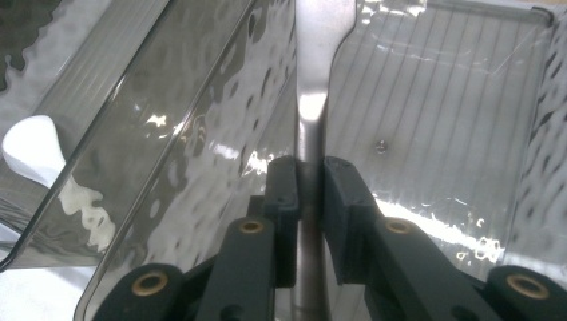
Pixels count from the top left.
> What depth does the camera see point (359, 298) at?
Estimated at 14.7 centimeters.
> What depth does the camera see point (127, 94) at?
Estimated at 13.4 centimeters.
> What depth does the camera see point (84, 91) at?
Estimated at 23.3 centimeters.
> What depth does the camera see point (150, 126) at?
Estimated at 15.5 centimeters.
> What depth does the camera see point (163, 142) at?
Estimated at 16.8 centimeters.
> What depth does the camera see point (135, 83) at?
Estimated at 13.7 centimeters.
